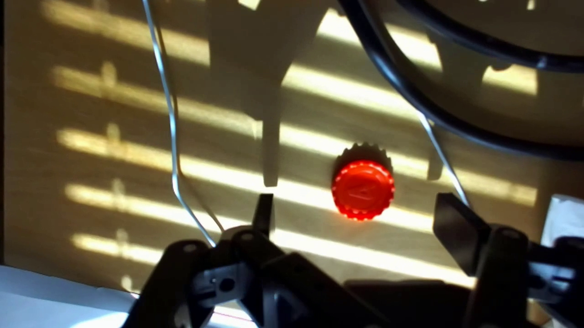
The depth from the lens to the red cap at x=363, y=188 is 6.5 in.
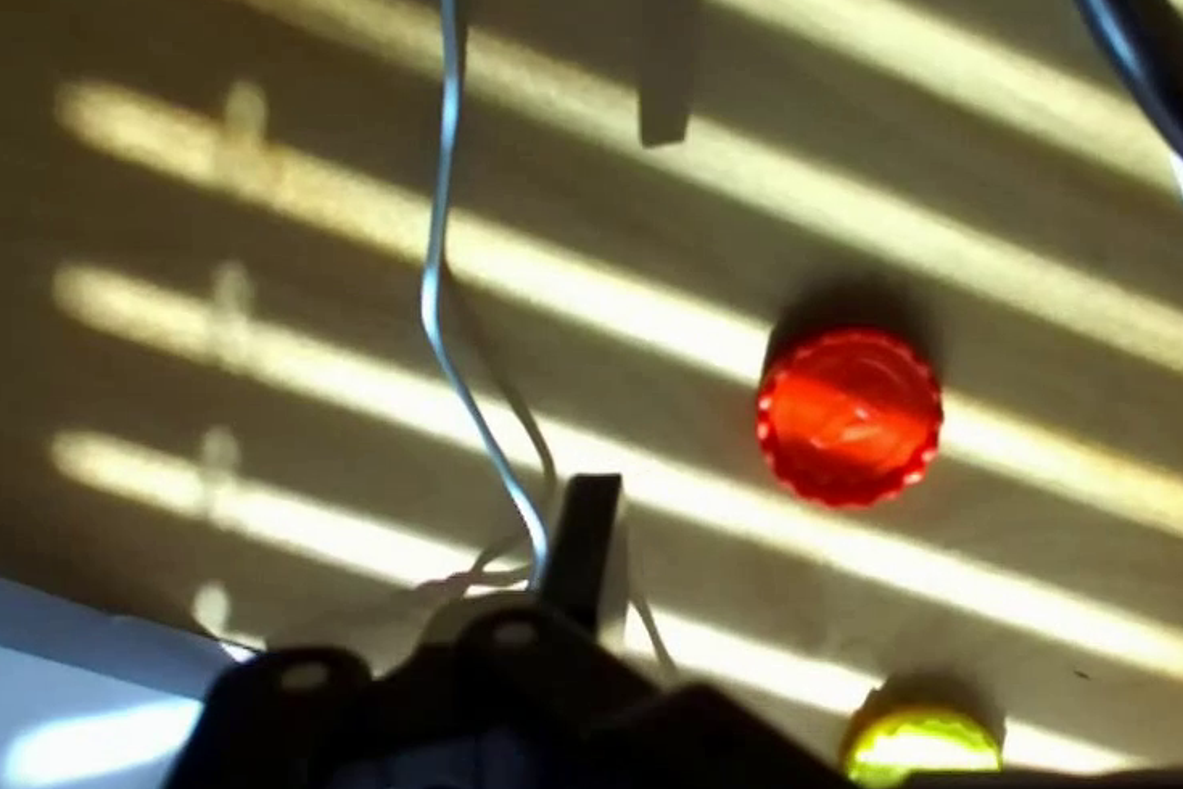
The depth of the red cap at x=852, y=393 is 7.6 in.
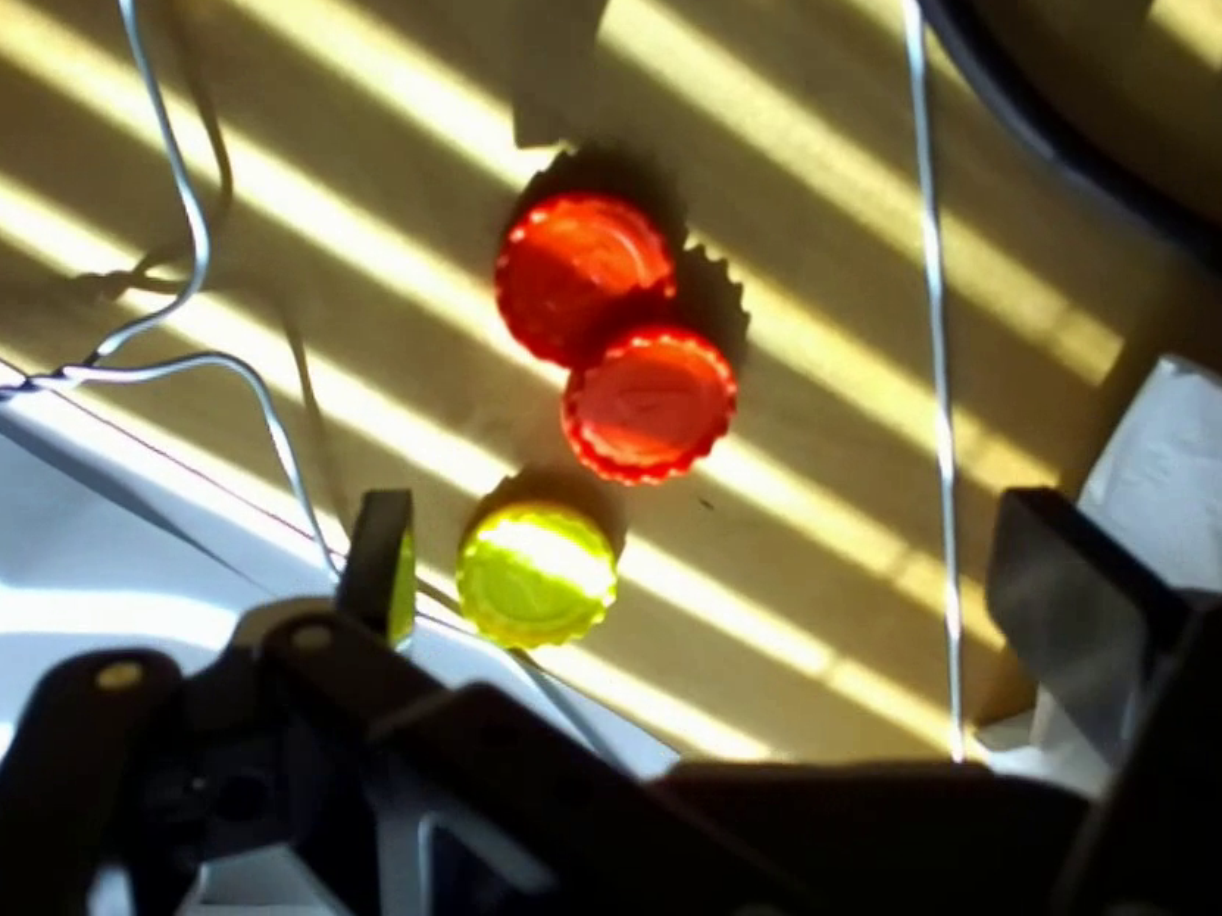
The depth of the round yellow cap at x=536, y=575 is 8.2 in.
